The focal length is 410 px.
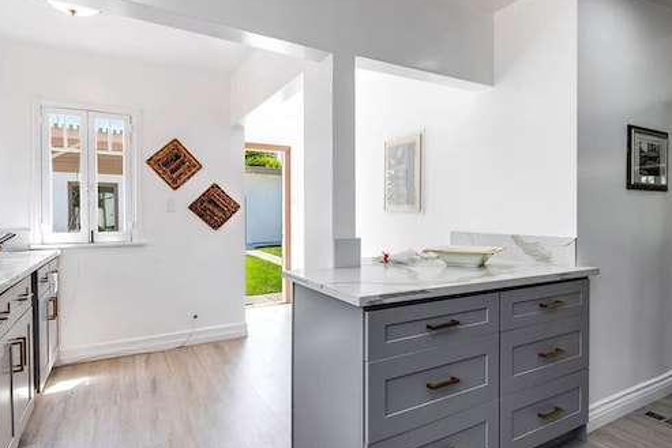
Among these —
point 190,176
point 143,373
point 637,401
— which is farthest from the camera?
point 190,176

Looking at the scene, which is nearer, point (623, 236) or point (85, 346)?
point (623, 236)

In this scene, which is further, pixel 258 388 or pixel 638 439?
pixel 258 388

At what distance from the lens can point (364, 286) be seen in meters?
1.56

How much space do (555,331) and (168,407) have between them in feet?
7.46

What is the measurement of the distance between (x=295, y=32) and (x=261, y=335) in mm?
2980

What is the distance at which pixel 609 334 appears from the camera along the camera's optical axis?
7.80 ft

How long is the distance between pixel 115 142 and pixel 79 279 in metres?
1.18

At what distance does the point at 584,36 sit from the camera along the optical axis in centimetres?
221

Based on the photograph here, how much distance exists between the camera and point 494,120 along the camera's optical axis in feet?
8.67

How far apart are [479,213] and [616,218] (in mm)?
775

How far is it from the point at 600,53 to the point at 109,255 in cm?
380

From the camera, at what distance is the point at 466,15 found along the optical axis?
2531 millimetres

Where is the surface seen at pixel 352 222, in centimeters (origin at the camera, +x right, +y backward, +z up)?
(9, -217, 1)

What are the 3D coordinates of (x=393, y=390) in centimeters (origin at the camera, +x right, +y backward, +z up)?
(21, -149, -60)

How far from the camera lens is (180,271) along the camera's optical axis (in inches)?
150

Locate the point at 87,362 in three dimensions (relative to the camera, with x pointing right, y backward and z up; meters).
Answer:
(-2.01, -3.38, -1.13)

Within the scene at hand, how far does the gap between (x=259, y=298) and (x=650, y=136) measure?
4.76 metres

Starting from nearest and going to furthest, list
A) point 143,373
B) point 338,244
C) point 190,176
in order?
1. point 338,244
2. point 143,373
3. point 190,176

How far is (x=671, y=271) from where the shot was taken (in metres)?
2.76

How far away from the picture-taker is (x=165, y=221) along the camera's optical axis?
3.72 m

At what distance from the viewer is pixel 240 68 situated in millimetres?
3673

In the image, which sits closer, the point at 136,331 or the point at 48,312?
the point at 48,312
